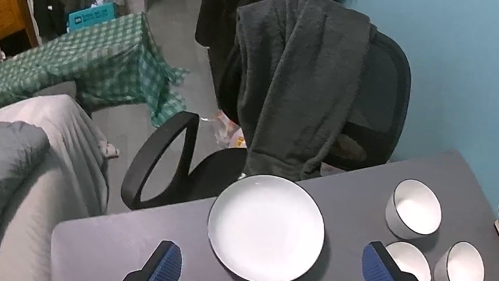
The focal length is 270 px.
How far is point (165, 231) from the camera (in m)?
0.391
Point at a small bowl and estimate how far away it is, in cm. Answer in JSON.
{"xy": [413, 212], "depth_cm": 45.8}
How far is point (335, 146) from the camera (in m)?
0.665
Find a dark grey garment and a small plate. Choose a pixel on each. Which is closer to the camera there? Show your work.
Dark grey garment: pixel (302, 45), depth ≈ 50.0 cm
Small plate: pixel (265, 226), depth ≈ 40.7 cm
Comparison: 40.7 < 50.0
Closer to the camera: small plate
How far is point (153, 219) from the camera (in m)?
0.396
